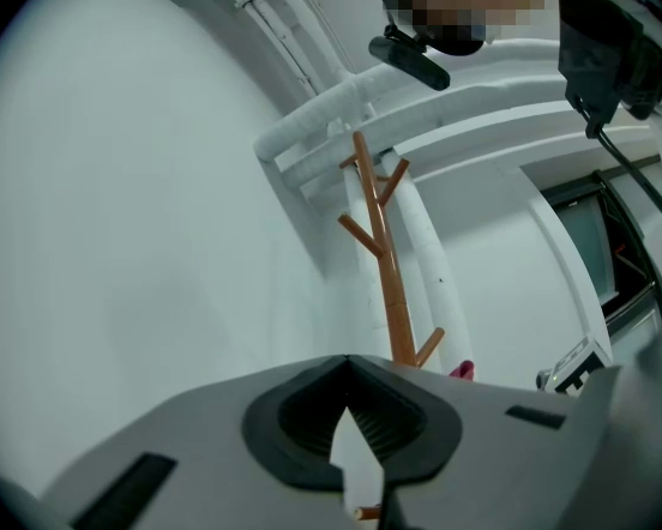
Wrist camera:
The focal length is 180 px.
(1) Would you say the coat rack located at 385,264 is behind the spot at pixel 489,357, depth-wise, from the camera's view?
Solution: no
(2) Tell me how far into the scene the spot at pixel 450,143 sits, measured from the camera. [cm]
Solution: 67.8 centimeters
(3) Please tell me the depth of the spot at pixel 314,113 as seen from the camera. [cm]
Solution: 56.3 centimeters
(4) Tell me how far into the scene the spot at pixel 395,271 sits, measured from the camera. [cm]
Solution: 26.7 centimeters
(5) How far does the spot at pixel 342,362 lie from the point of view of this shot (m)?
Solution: 0.095 meters
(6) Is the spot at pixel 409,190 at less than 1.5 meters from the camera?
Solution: yes
